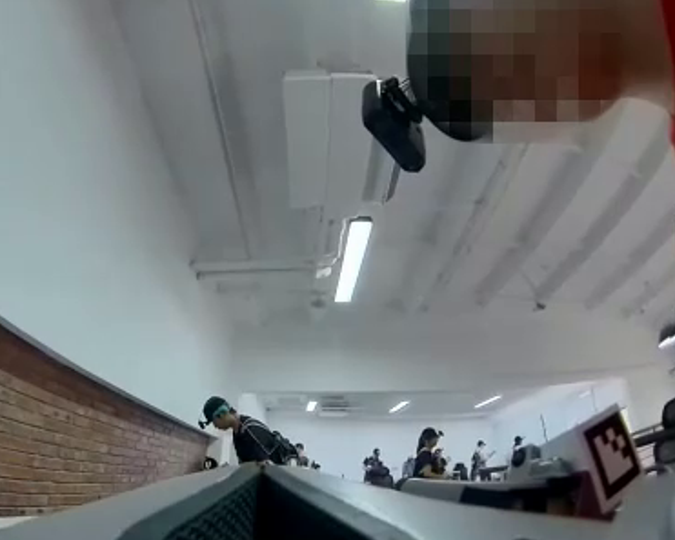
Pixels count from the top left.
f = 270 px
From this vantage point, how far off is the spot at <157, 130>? 1.74 metres
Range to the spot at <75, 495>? 0.66 metres
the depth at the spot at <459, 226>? 3.36 metres
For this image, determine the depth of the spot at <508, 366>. 4.30 metres
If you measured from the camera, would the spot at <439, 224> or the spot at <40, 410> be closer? the spot at <40, 410>
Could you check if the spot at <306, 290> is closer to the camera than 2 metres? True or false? false
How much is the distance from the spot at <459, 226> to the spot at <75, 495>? 4.15 metres
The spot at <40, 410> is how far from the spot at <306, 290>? 2.99 metres
